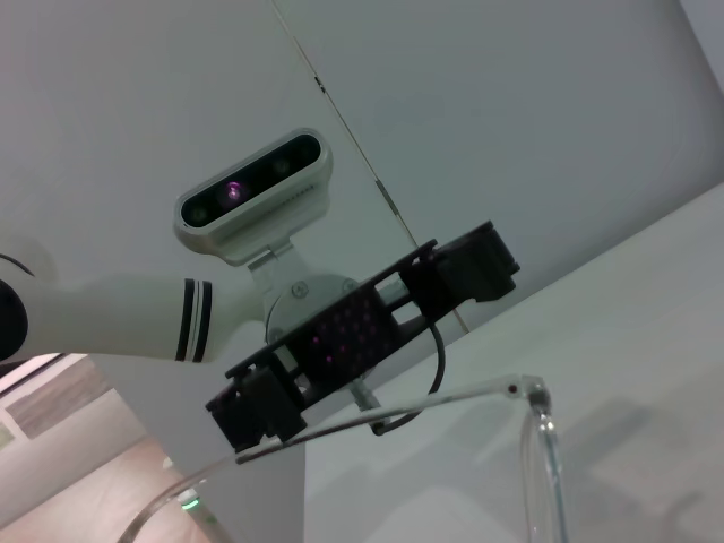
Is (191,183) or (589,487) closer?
(589,487)

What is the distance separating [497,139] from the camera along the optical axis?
70.2cm

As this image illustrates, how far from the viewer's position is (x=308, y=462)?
27.88 inches

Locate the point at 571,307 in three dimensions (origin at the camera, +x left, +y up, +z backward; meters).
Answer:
(-0.210, -0.035, -0.713)

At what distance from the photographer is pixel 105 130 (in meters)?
0.649

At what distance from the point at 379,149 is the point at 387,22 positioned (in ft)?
0.392

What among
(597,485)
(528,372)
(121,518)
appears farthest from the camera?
(121,518)

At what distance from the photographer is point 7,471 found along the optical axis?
2.819 meters

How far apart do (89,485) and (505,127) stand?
8.521 feet

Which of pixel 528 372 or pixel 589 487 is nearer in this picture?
pixel 589 487

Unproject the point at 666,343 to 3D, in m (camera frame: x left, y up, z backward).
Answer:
(-0.245, -0.058, -0.570)

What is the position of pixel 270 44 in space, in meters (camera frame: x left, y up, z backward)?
(0.092, 0.214, -0.644)

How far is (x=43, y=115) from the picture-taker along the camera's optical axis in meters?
0.638

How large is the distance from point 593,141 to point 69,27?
20.37 inches

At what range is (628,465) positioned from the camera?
45.9 cm

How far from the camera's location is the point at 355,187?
2.286 feet

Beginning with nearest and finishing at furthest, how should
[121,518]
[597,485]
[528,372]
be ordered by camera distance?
1. [597,485]
2. [528,372]
3. [121,518]

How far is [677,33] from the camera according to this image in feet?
2.292

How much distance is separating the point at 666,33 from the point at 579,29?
93 mm

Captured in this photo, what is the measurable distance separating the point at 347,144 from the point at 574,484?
0.380 metres

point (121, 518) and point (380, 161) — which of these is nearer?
point (380, 161)

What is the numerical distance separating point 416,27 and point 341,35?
7.3 centimetres

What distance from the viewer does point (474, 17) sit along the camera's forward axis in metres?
0.664
